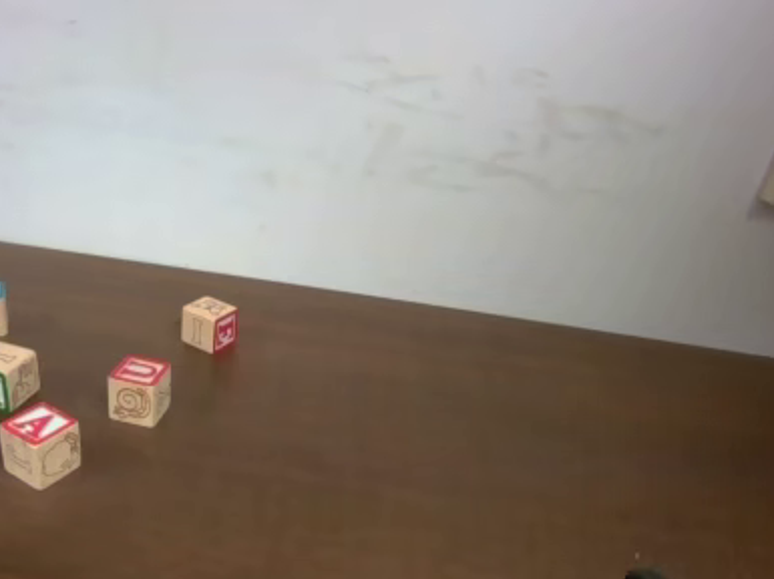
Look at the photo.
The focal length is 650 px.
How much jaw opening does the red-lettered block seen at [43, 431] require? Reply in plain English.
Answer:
About 4.3 centimeters, judging by the image.
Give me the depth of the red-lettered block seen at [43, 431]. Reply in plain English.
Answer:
34.3 centimeters or so.
